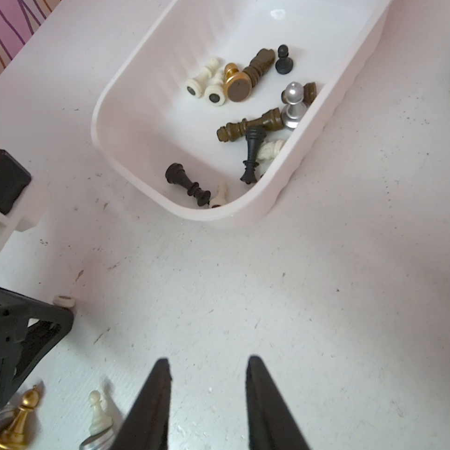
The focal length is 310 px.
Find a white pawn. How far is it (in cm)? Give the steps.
Position in the image: (195, 84)
Edges: (189, 93), (218, 66)
Size in the image = sqrt((218 - 189)**2 + (93 - 66)**2) = 40 px
Actual size ~ 4.1 cm
Distance = focal length * actual size / size in the image = 310 * 4.1 / 40 = 31.8 cm
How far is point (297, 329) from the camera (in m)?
0.21
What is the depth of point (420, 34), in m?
0.26
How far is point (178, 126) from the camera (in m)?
0.31
